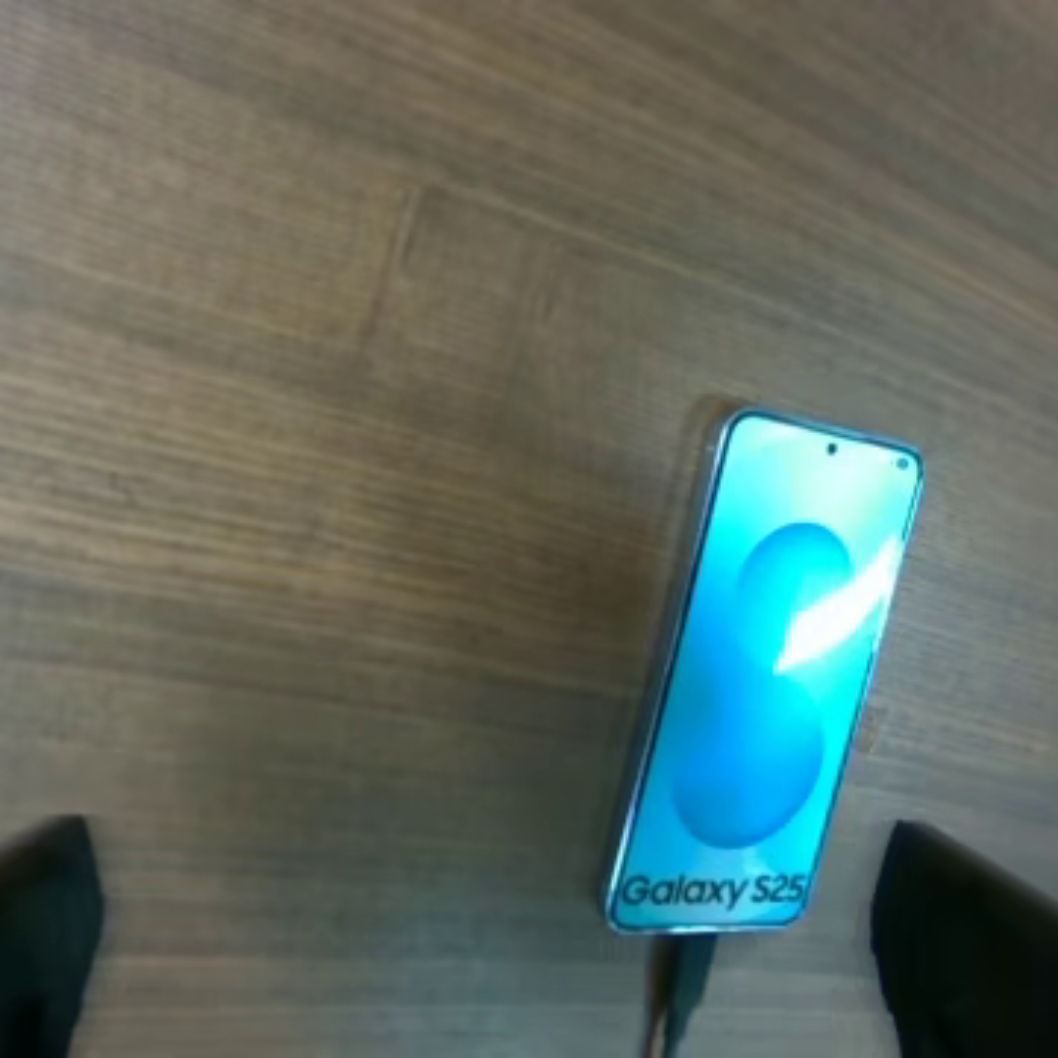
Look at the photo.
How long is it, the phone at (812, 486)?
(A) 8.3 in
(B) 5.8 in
(B)
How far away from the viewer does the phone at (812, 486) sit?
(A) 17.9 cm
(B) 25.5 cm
(B)
